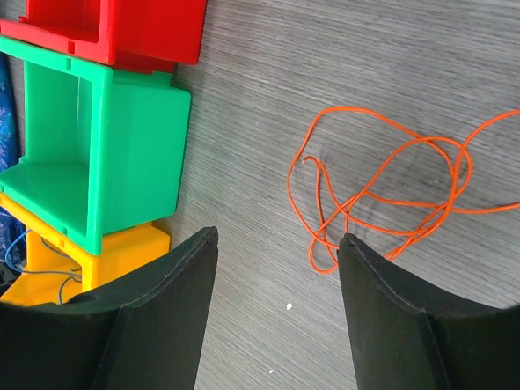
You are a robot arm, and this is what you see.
Which side of the fingers is the red bin at [145, 29] on, and how far over in centimeters? Roughly is fine.
8 cm left.
Which way must you shift to be aligned with the green bin at [98, 172]: left or right?
Left.
What distance separates the green bin at [98, 172] from the camera in centimeters? Roughly is fine.
~21 cm.
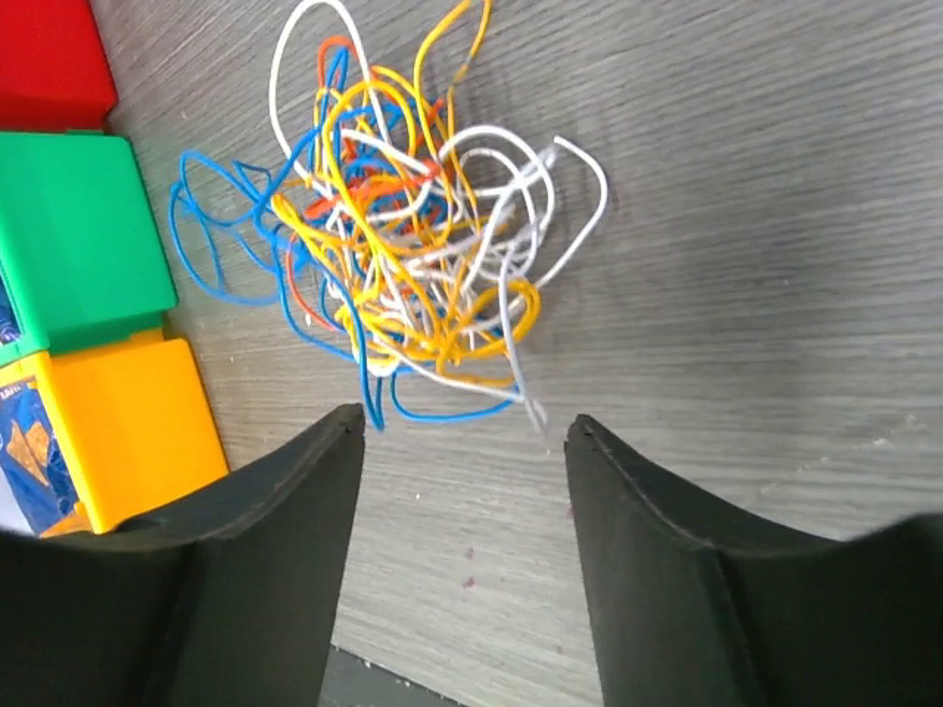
Which side of the fingers is the red bin at [56, 84] on, and how far over in centimeters? Roughly is fine.
22 cm left.
Which way must you shift to be aligned with the yellow bin at [125, 408]: left or right?
Left.
What distance separates the green bin at [86, 280] from the camera in centimeters? Roughly is fine.
~30 cm.
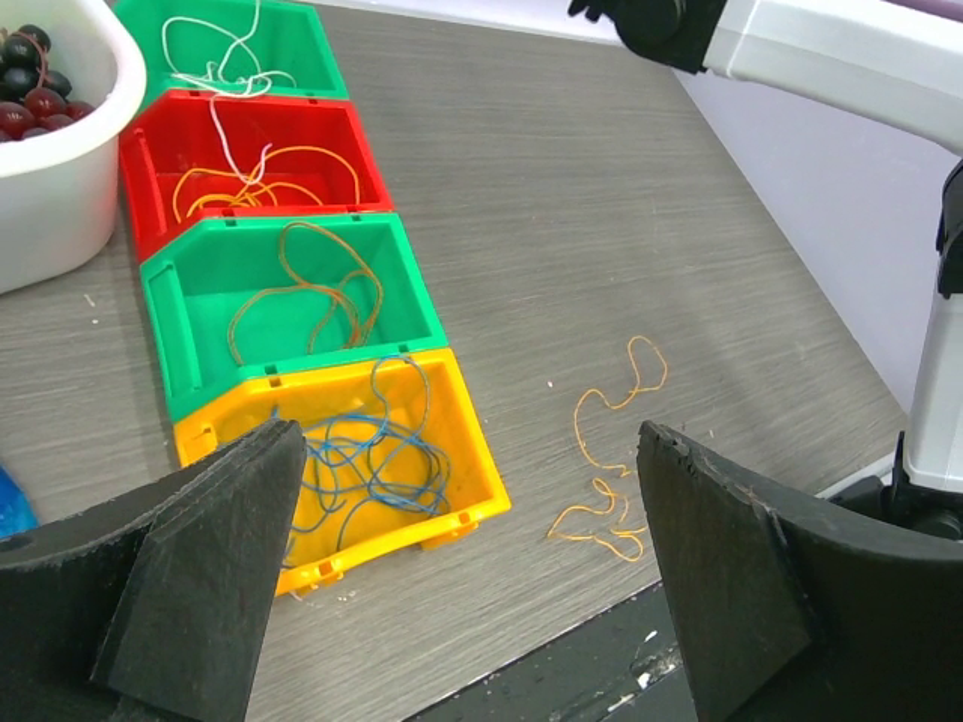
Which side of the fingers is the yellow bin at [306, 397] on, and how far over in centimeters? Roughly is fine.
11 cm left.
What distance separates the yellow bin from the camera in centimeters? Roughly is fine.
~37 cm.
